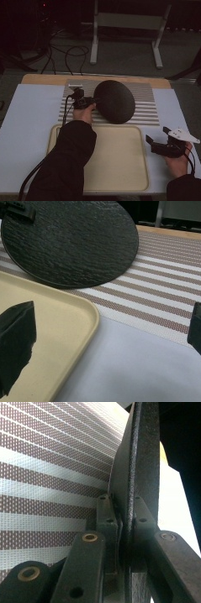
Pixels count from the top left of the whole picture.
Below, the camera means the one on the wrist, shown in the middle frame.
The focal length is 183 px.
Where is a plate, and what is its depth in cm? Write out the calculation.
Location: (71, 238)
Edges: (3, 245), (138, 245)
Size in pixels = 138 − 3 = 135 px
Actual size ≈ 20.5 cm
Depth = focal length × actual size ÷ size in pixels = 183 × 20.5 ÷ 135 = 27.8 cm
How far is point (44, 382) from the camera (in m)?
0.150
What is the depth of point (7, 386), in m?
0.064
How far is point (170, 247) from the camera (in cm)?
31.8
